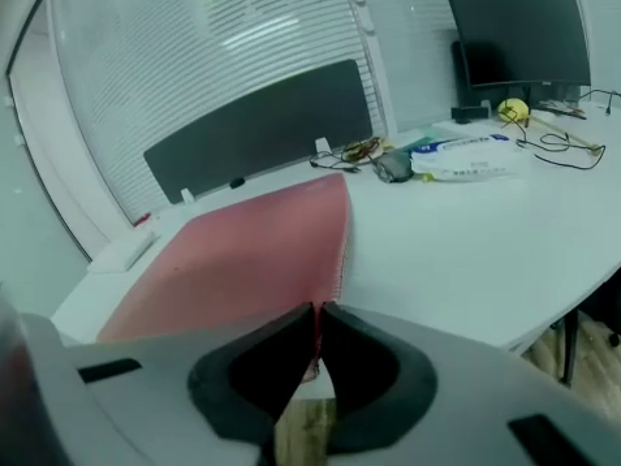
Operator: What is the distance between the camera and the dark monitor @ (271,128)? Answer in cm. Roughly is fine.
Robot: approx. 55 cm
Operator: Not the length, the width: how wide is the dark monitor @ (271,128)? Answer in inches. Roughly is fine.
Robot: approx. 9 in
